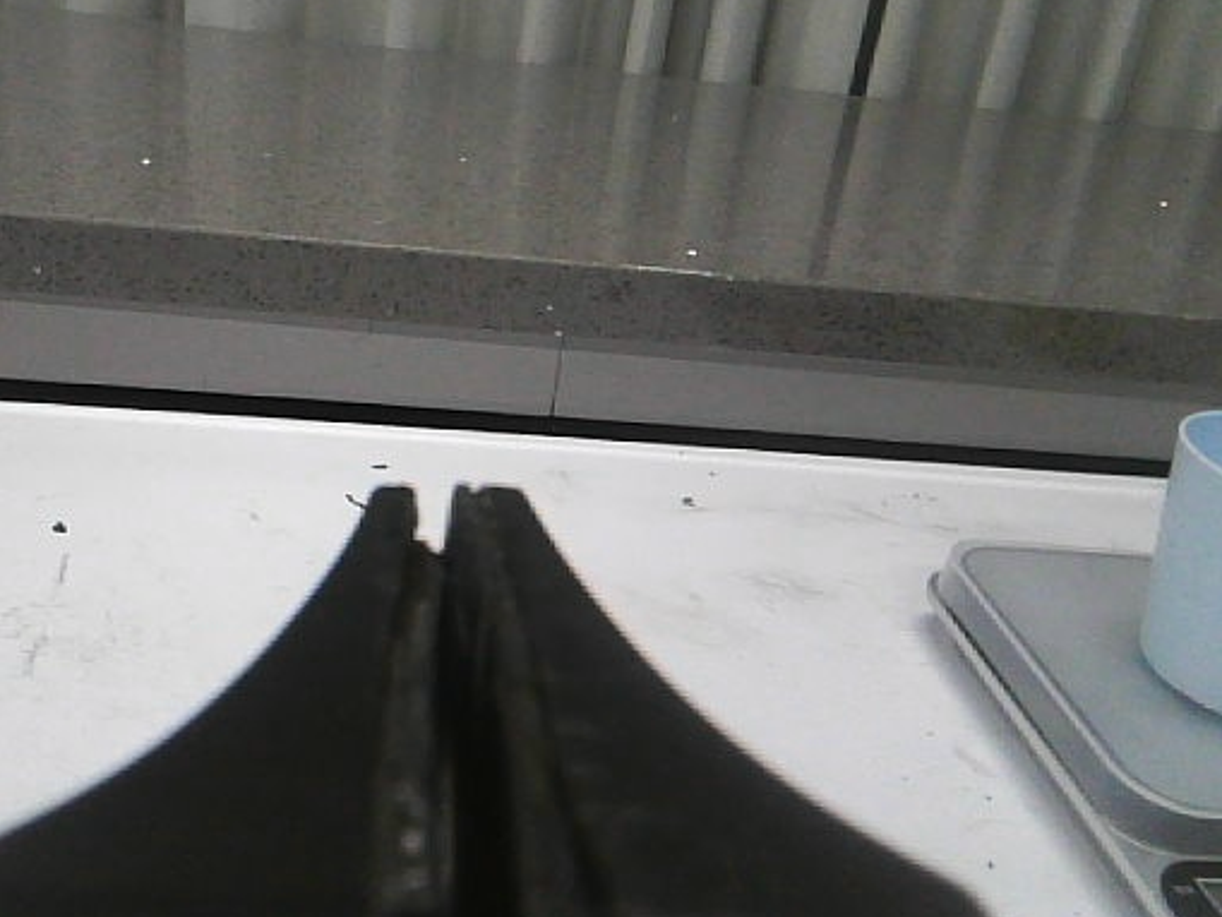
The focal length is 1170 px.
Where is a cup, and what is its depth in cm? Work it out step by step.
Location: (1187, 582)
Edge pixels: (1183, 421), (1183, 692)
Apparent span = 692 - 421 = 271 px
Real span ~ 8.9 cm
Depth = focal length * real span / apparent span = 1170 * 8.9 / 271 = 38.4 cm
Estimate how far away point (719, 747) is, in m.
0.074
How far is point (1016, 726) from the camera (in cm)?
40.6
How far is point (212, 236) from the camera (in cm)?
55.9
